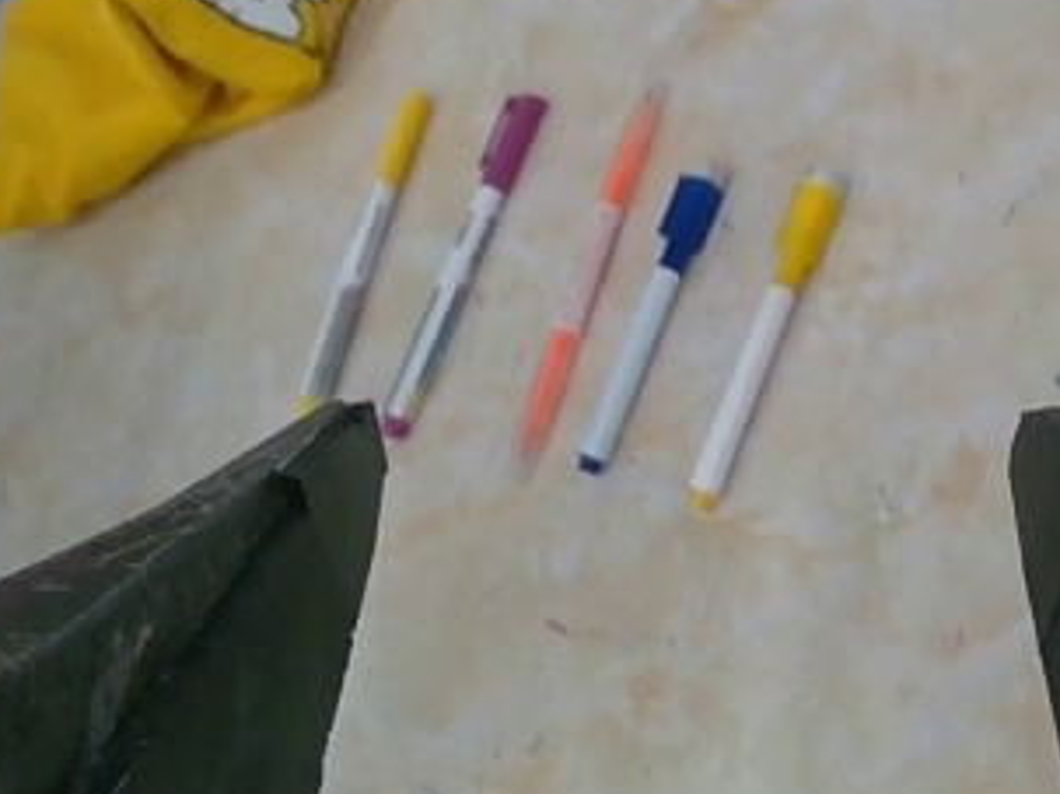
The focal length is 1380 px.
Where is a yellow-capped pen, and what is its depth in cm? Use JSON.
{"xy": [816, 208], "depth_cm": 43.1}
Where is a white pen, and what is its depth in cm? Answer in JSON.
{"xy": [690, 211], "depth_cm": 45.7}
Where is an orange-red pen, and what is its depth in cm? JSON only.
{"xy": [589, 271], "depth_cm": 47.8}
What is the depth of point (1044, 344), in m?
0.38
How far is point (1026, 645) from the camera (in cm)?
35.0
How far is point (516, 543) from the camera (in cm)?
44.9
